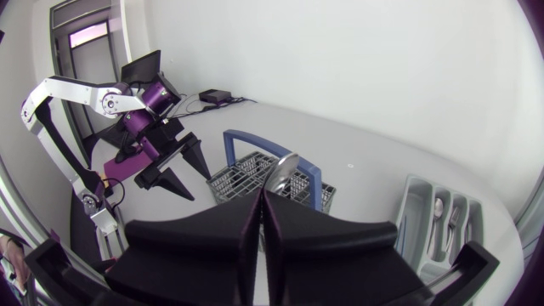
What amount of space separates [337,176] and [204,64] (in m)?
1.299

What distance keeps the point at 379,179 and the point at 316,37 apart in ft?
2.005

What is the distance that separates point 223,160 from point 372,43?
701 millimetres

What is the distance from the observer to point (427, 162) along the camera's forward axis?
510 mm

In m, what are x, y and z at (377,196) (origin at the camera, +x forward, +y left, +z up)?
(0.438, -0.302, -0.142)

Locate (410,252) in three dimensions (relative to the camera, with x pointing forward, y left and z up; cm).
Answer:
(27.5, -31.5, -23.4)

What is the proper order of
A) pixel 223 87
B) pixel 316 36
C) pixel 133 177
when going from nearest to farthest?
pixel 133 177 < pixel 316 36 < pixel 223 87

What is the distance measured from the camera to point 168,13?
1.426 metres

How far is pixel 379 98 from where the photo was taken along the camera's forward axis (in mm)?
650

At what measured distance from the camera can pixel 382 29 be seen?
0.510m

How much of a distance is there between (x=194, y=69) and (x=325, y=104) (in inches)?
47.23

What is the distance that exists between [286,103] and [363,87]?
16.91 inches

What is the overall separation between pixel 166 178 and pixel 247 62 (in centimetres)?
93.3

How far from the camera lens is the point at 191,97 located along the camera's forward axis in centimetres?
145.5

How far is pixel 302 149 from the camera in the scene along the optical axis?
0.670 metres

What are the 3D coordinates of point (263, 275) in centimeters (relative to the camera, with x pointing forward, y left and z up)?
(30.6, 0.2, -25.2)

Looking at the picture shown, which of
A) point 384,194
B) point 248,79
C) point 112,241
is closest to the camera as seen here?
point 112,241

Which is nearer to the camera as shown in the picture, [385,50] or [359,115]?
[385,50]

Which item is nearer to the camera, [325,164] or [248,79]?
[325,164]

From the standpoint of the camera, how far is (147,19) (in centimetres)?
186.6

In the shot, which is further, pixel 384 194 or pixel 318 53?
pixel 318 53

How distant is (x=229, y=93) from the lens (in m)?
1.212

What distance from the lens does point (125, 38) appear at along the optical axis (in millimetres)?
1213
